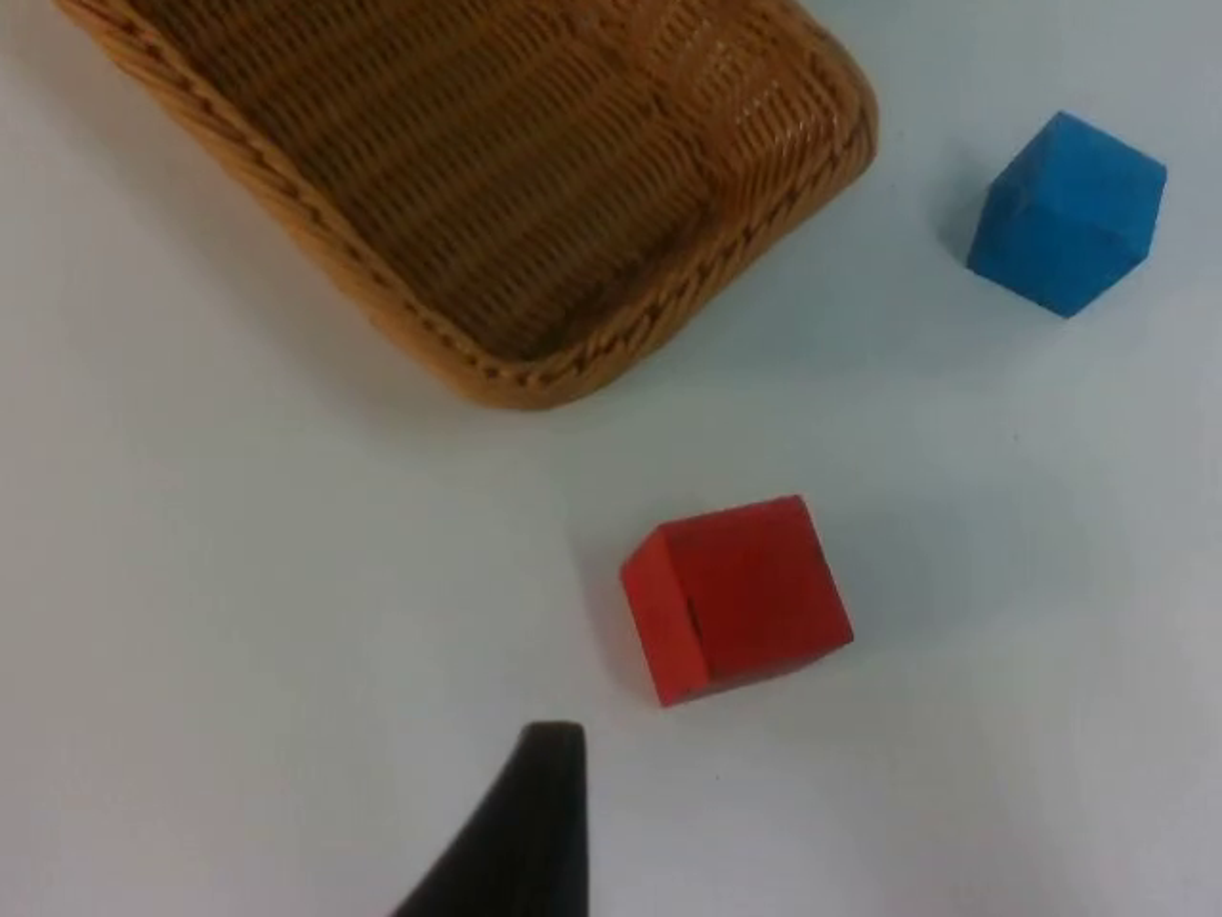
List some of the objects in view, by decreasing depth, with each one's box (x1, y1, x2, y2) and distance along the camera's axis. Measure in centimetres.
blue cube: [968, 113, 1167, 317], 43.5 cm
brown wicker basket: [57, 0, 876, 407], 41.8 cm
red cube: [622, 497, 853, 707], 33.9 cm

